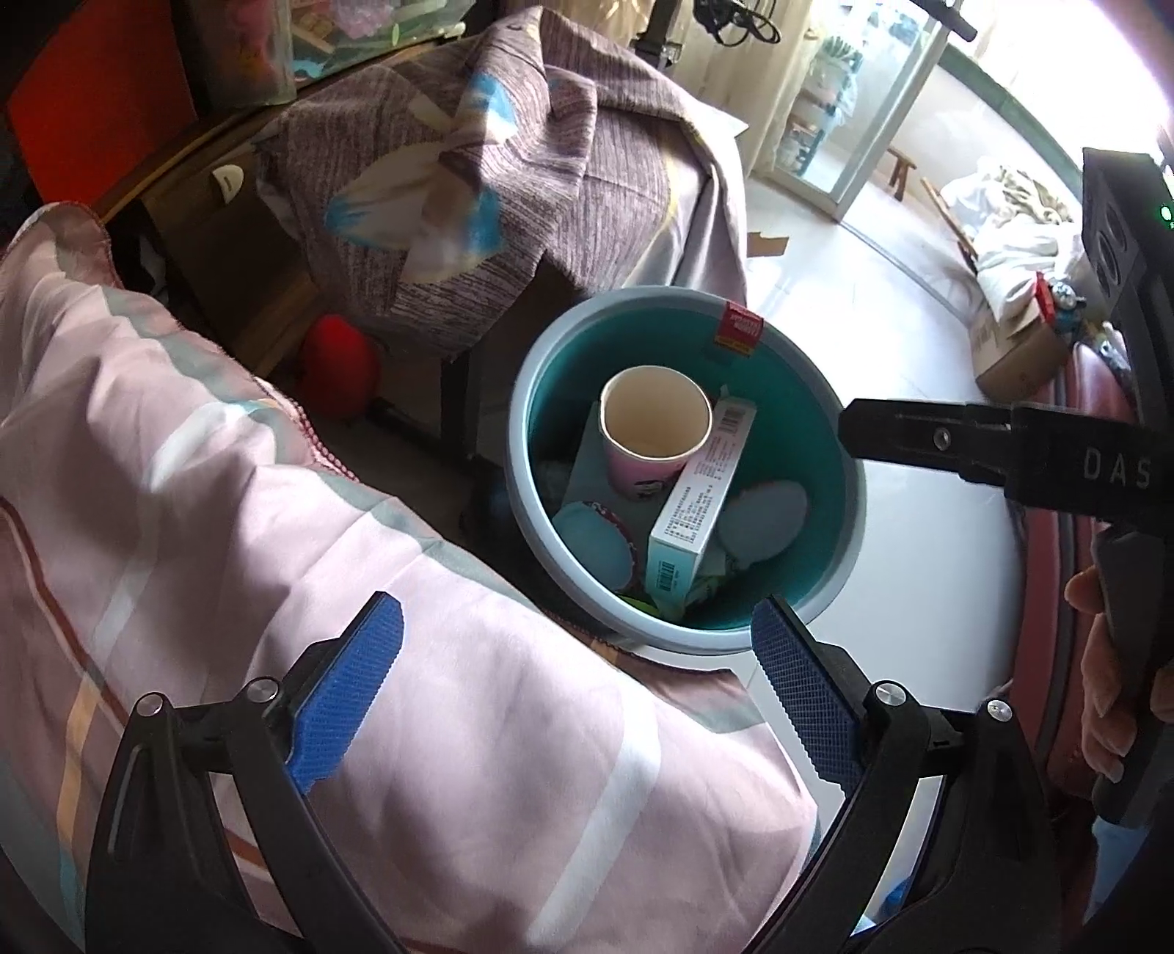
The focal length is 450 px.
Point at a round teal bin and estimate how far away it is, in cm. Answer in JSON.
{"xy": [821, 439], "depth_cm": 28.7}
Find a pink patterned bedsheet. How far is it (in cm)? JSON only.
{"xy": [257, 587], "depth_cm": 10.6}
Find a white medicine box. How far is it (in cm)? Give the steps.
Position in the image: (698, 505)
Endpoints: (669, 495), (719, 514)
Size in pixels = √((719 − 669)² + (514 − 495)²) = 53 px
Actual size ≈ 3.3 cm
Depth = focal length × actual size ÷ size in pixels = 450 × 3.3 ÷ 53 = 28.0 cm
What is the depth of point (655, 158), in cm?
30.1
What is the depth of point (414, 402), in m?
0.679
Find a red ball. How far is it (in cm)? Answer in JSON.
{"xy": [338, 366], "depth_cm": 57.5}
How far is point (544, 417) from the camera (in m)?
0.308
